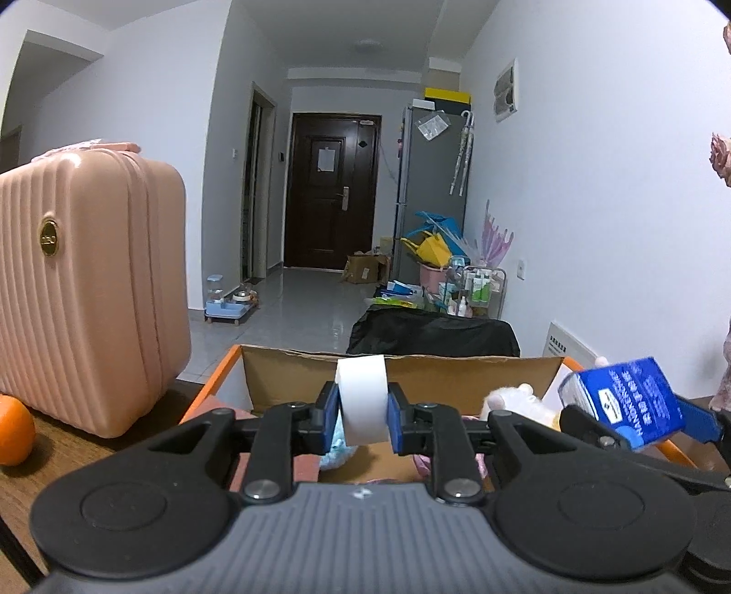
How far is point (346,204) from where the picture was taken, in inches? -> Its depth is about 170.8 in.
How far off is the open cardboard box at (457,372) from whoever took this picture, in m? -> Roughly 0.307 m.
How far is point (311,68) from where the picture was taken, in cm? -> 352.7 cm, roughly.
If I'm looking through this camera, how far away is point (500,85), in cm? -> It's about 167.1 cm away.
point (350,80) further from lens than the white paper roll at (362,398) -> yes
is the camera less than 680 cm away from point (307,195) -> yes
